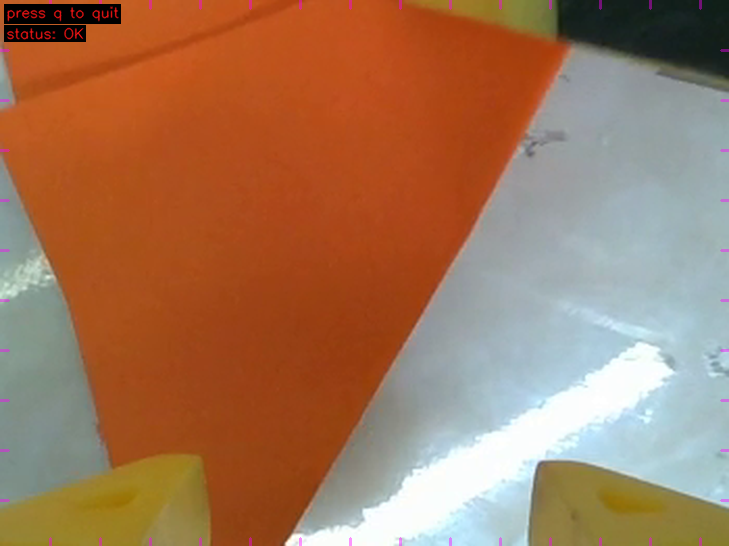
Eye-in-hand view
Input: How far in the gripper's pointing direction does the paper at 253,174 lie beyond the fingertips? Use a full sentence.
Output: Along the gripper's pointing direction, the paper at 253,174 lies ahead of the fingertips by 0.048 meters.
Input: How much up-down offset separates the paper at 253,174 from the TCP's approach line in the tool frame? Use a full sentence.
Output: In the tool frame, the paper at 253,174's up/down displacement from the approach line is 0.019 meters up.
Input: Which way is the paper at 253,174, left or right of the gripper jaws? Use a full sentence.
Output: The side of the gripper that the paper at 253,174 is on is the left.
